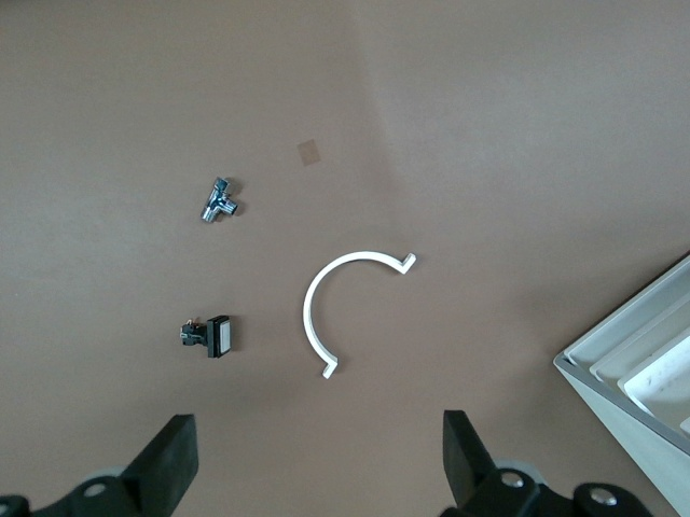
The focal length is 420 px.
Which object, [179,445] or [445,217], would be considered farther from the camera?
[445,217]

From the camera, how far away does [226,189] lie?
0.54 metres

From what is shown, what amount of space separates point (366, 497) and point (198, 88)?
598mm

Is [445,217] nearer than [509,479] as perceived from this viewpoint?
No

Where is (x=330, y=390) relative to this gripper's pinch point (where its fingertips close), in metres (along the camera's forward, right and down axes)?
(0.406, -0.014, 0.112)

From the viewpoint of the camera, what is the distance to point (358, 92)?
536 millimetres

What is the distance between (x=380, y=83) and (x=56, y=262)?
49.1 centimetres

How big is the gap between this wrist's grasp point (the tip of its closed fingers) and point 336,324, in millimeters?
399

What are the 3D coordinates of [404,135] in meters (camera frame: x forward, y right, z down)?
(0.540, 0.073, -0.166)

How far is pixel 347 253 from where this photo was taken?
1.819 feet

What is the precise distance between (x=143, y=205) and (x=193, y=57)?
0.20m

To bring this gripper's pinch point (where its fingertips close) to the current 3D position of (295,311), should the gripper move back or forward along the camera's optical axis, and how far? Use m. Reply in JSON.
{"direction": "forward", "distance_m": 0.397}

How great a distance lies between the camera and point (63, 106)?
54.0 centimetres

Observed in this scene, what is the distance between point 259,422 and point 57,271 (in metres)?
0.34

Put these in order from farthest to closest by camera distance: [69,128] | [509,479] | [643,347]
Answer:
[69,128]
[643,347]
[509,479]

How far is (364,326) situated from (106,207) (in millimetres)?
379

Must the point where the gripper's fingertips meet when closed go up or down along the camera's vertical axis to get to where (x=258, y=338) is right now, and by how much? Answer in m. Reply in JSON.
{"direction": "down", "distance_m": 0.040}

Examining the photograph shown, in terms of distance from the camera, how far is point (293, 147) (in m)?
0.54

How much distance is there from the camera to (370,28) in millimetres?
529

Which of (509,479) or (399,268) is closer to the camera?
(509,479)

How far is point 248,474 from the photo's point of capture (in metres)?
0.58

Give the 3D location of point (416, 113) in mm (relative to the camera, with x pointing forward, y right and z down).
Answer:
(538, 88, -193)

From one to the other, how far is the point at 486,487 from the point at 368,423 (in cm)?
50.0

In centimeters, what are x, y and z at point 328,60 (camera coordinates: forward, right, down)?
(53.3, -2.6, -26.0)

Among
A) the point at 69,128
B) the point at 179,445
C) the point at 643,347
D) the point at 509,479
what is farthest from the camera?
the point at 69,128

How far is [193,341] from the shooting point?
551mm

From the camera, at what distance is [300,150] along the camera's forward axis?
0.54 m
